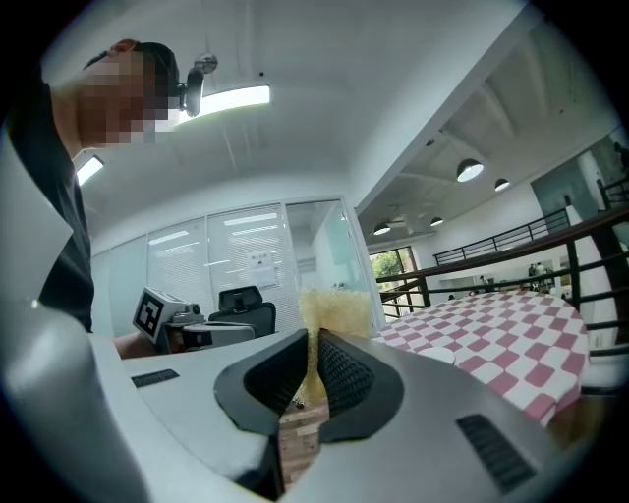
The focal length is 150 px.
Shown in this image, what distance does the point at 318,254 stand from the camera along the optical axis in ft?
7.34

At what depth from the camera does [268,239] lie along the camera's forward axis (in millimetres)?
1821

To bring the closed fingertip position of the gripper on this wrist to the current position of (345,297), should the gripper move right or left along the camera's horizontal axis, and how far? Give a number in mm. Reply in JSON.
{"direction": "right", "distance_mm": 32}

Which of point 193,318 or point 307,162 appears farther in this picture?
point 307,162

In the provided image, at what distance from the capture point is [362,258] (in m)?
1.93

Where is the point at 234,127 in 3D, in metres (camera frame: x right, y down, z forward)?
(-1.156, -1.803, 1.569)

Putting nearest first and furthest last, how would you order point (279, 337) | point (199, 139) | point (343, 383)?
point (343, 383) → point (279, 337) → point (199, 139)

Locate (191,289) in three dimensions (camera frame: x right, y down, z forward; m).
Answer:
(-1.558, 0.455, 1.504)

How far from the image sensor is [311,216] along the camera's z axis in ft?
7.56

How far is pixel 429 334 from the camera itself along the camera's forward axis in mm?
580

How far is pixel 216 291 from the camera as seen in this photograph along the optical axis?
156.4cm

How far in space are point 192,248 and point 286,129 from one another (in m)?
2.22

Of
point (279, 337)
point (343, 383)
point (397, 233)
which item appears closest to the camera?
point (343, 383)

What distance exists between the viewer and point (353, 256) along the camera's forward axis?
6.535 ft

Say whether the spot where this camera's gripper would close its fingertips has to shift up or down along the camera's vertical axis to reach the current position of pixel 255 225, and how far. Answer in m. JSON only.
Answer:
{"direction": "up", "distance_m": 0.417}

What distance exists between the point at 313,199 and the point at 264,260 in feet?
3.48

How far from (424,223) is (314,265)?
423.2 centimetres

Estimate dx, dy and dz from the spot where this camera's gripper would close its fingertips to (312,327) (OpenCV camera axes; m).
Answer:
(0.004, 0.005, 0.002)

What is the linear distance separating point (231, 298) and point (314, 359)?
1.13m

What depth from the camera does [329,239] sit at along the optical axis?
2.36m

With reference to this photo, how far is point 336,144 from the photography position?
2.22 meters

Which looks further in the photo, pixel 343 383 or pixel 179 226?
pixel 179 226

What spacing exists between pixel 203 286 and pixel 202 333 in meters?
1.88

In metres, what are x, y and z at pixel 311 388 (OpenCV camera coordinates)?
(-0.004, 0.114, 0.098)

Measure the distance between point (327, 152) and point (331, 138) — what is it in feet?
0.88

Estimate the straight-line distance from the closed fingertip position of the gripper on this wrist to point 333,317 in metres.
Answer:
0.02

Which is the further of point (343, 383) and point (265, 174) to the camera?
point (265, 174)
